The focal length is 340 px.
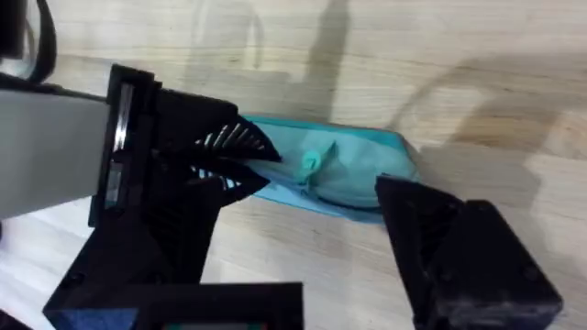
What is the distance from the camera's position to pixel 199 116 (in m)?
0.221

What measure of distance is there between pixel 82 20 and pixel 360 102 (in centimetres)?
41.9

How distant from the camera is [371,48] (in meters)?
0.309

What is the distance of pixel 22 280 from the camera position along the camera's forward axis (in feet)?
2.032

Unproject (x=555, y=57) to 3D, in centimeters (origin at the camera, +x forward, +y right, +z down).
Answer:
(25.3, 19.5, -7.8)

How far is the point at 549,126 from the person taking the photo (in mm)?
259

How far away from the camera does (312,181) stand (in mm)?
247

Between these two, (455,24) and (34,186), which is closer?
(34,186)

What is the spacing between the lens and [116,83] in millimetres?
198

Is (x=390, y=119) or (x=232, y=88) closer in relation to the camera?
(x=390, y=119)

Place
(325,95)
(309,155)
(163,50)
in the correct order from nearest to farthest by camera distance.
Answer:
1. (309,155)
2. (325,95)
3. (163,50)

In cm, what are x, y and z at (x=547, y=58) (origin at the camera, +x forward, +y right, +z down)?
(25.5, 19.0, -7.8)

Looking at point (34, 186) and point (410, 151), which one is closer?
point (34, 186)

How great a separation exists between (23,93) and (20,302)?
69.0 cm

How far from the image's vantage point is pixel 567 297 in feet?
0.875

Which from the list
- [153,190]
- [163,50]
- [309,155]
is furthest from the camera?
[163,50]

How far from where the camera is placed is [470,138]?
0.283 m

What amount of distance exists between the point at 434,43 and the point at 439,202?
0.190 meters

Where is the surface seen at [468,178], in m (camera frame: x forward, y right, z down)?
(0.287, 0.146, 0.016)

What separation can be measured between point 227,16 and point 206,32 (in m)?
0.033

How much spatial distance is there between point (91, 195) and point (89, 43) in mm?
371

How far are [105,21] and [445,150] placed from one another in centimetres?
45.8

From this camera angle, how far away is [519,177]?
0.890 feet
